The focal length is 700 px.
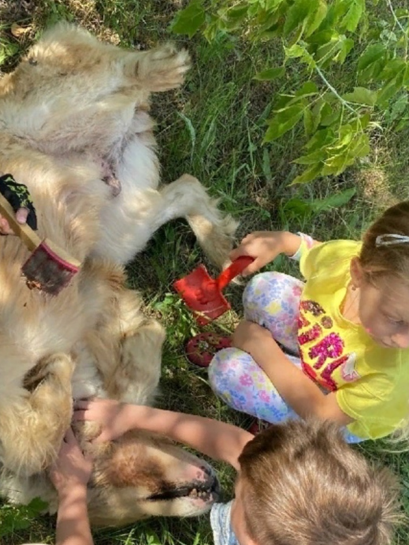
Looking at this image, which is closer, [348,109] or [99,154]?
[348,109]

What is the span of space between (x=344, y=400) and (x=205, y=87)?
2097 millimetres

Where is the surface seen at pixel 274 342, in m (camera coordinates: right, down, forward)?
(0.36, 0.37, 3.69)

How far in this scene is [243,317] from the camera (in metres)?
4.22

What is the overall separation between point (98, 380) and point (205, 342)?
2.42 feet

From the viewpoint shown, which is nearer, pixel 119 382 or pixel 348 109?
pixel 348 109

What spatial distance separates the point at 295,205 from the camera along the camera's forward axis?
174 inches

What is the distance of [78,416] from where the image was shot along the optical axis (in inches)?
137

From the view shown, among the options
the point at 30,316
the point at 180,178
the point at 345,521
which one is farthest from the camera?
the point at 180,178

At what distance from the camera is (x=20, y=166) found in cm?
341

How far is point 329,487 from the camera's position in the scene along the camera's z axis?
2417 mm

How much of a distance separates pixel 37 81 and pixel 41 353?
4.61ft

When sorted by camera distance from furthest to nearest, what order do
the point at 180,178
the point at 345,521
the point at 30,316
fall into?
the point at 180,178 > the point at 30,316 > the point at 345,521

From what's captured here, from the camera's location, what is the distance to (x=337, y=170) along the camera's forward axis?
2807mm

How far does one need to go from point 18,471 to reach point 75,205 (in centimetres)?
138

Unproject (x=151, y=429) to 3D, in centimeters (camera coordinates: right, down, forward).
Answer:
(-27, 79, 347)

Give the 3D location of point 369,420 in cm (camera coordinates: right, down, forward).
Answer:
(76, 69, 329)

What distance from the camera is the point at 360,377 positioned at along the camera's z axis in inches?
130

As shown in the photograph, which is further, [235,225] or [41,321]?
[235,225]

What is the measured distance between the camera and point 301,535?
237 centimetres

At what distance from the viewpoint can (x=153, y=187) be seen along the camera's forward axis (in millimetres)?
4005

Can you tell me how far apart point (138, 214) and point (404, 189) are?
6.56 feet

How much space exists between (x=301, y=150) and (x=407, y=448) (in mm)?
1920
